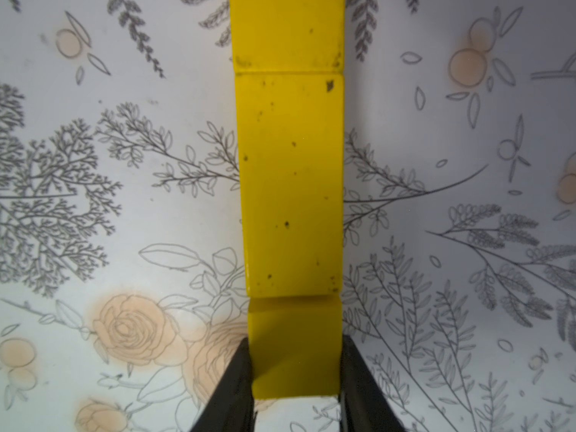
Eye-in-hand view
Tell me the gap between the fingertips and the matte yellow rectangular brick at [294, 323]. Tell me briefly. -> The matte yellow rectangular brick at [294, 323] is 2 centimetres away.
